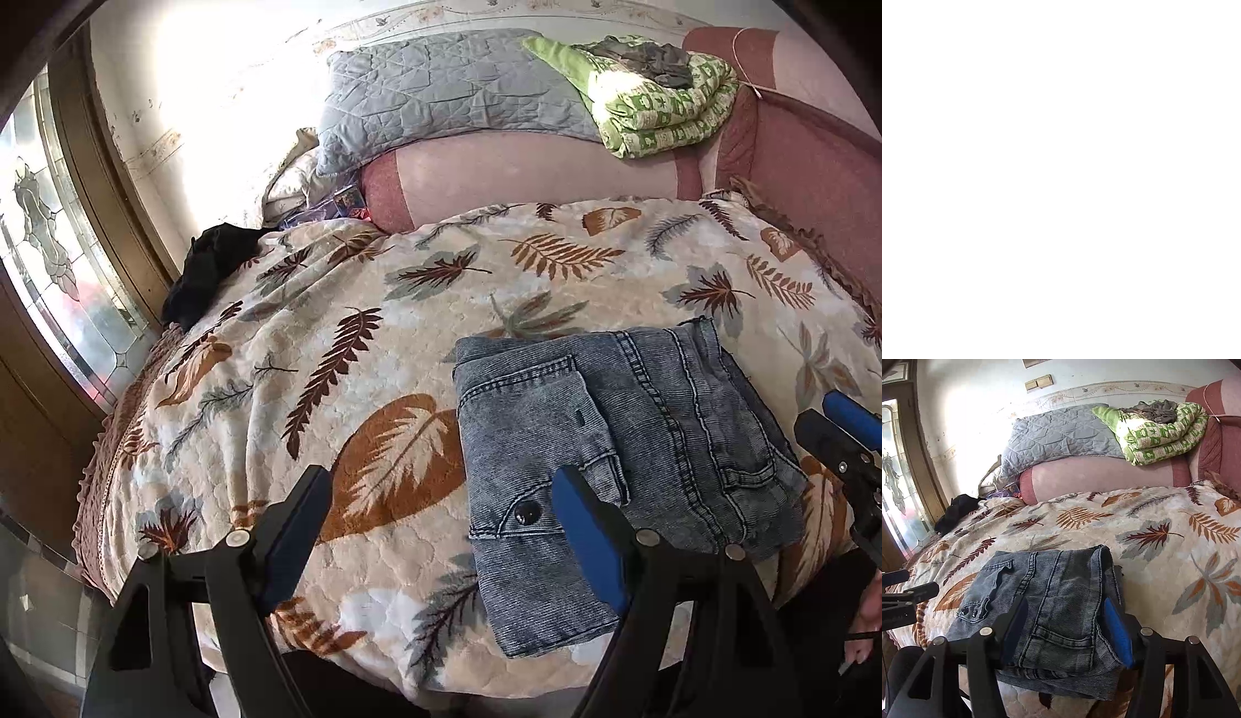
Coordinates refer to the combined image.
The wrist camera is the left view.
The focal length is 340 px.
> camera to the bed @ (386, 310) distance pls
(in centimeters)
42.5cm.
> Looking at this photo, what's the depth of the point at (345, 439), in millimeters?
290mm.
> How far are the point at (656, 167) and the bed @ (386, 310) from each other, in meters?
0.661m.
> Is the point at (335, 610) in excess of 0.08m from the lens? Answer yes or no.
Yes.
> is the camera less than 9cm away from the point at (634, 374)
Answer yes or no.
No.
